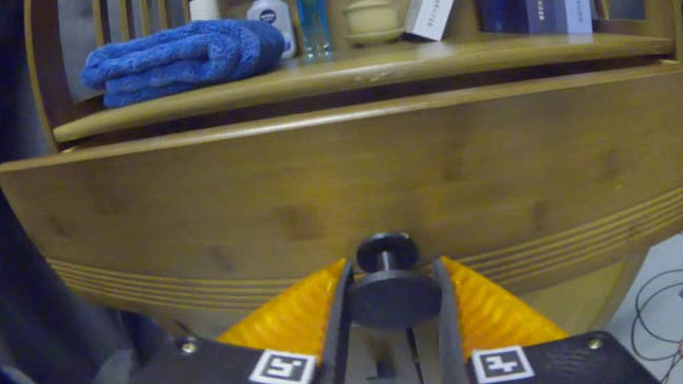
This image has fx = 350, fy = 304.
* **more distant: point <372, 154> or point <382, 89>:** point <382, 89>
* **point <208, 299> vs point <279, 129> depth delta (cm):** 5
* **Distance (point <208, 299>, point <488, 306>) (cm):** 15
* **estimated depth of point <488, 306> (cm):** 11
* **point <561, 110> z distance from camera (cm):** 12
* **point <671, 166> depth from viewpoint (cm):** 14
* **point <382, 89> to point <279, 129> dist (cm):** 9
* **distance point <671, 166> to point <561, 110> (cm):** 11
